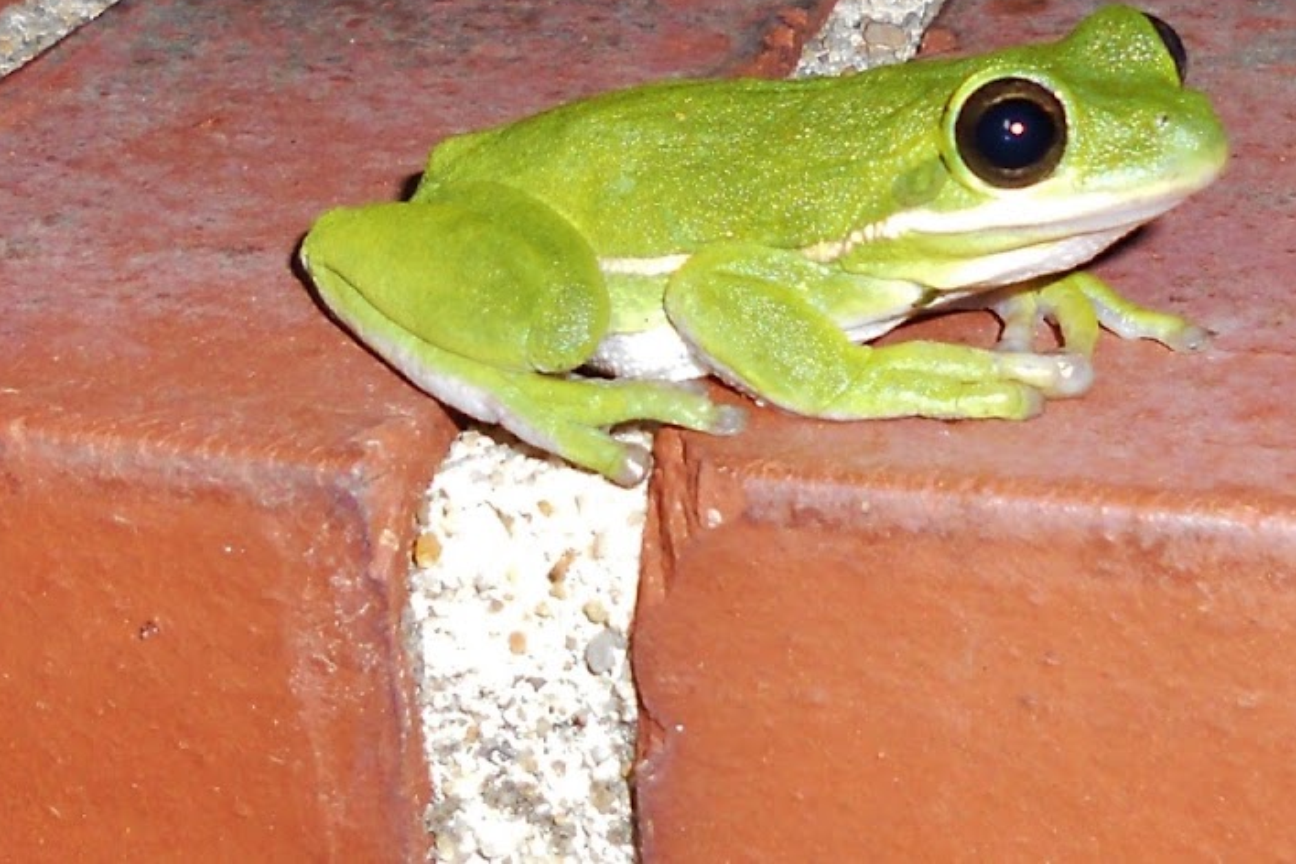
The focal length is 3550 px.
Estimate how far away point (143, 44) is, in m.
0.259
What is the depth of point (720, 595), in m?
0.208
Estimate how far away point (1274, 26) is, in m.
0.257
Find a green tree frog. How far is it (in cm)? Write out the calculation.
Position in the image: (782, 244)
Opposite edges: (339, 315), (1223, 158)
Size in pixels = √((1223 - 339)² + (315 - 158)²) = 898 px
Real size ≈ 5.9 cm
Distance from the camera = focal length × real size / size in pixels = 3550 × 5.9 / 898 = 23.3 cm
